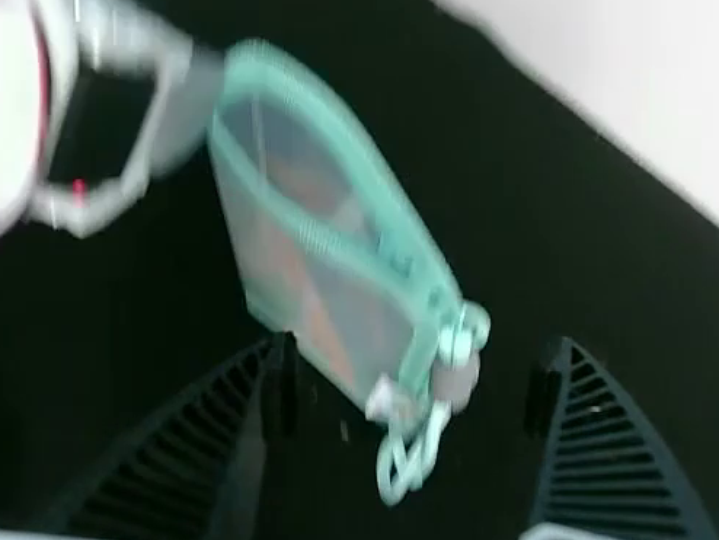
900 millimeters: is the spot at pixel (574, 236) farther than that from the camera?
Nope
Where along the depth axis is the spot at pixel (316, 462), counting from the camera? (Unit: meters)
I'd estimate 0.395 meters.
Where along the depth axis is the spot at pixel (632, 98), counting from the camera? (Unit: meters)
The depth is 0.520 meters.
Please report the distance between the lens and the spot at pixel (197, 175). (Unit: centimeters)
Roughly 48.3 centimeters from the viewpoint.
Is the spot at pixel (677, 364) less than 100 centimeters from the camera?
Yep
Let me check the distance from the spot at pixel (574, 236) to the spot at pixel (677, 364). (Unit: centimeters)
Somewhere around 11.2 centimeters.
